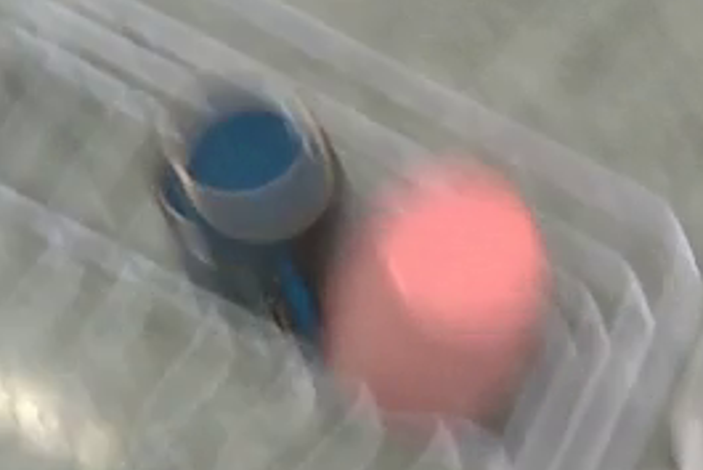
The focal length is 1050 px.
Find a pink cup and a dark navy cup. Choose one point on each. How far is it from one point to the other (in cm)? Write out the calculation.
Pink cup: at (441, 282), depth ≈ 31.9 cm
Dark navy cup: at (253, 179), depth ≈ 34.2 cm
Offset across the image ≈ 7.2 cm
Depth offset = 34.2 − 31.9 = 2.3 cm
Distance = √(offset across the image² + depth offset²) = √(7.2² + 2.3²) = 7.6 cm
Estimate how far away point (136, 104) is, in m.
0.446
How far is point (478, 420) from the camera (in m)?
0.447
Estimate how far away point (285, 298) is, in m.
0.376
